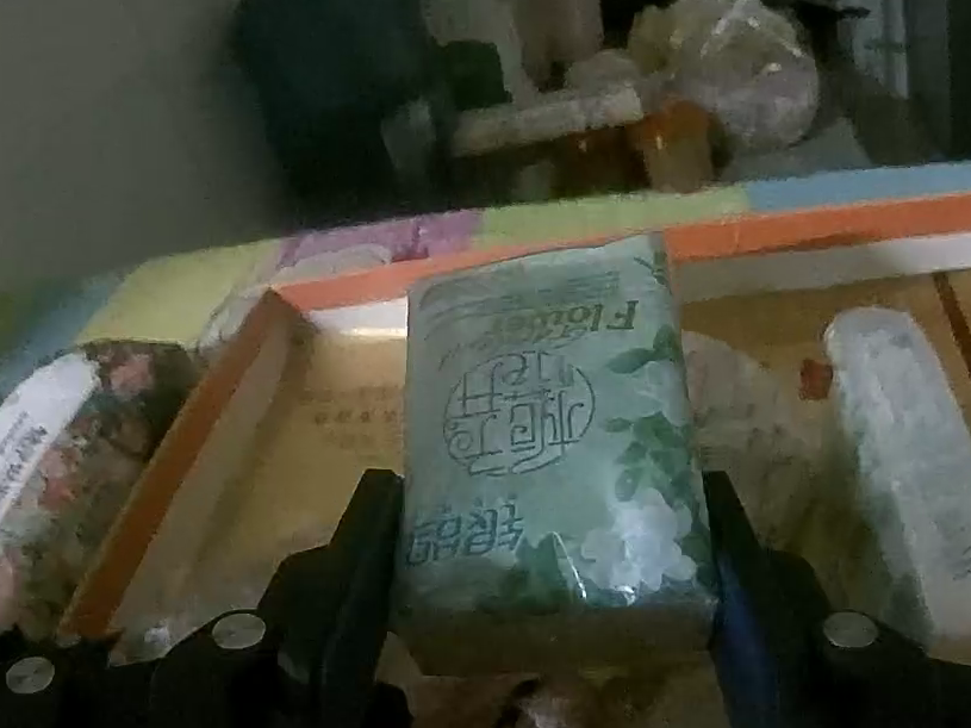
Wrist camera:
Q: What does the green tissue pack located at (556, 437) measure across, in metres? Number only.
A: 0.046
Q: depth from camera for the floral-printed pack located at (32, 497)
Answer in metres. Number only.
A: 0.175
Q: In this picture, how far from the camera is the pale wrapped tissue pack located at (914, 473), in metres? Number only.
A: 0.113
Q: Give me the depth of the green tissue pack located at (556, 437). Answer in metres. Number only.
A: 0.109
